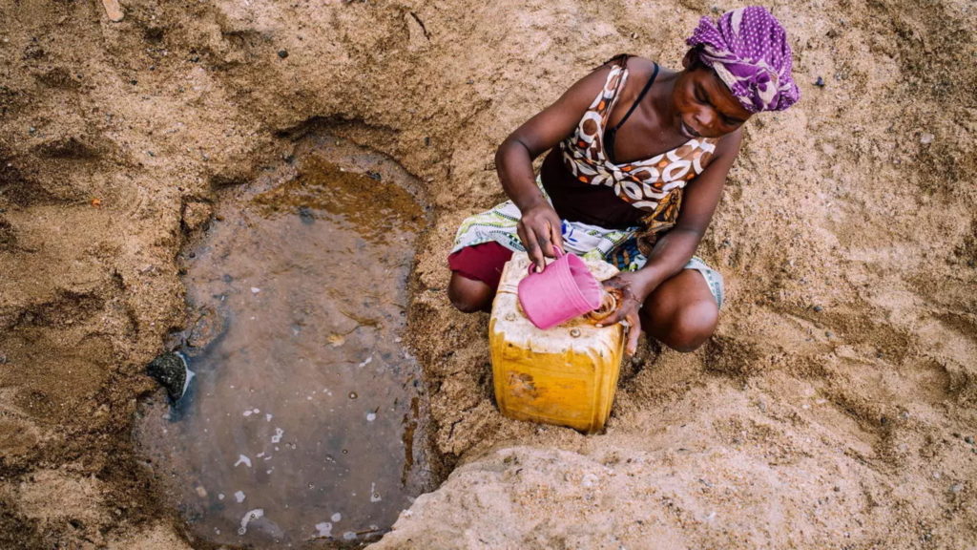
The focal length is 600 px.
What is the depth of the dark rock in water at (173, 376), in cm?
202.9
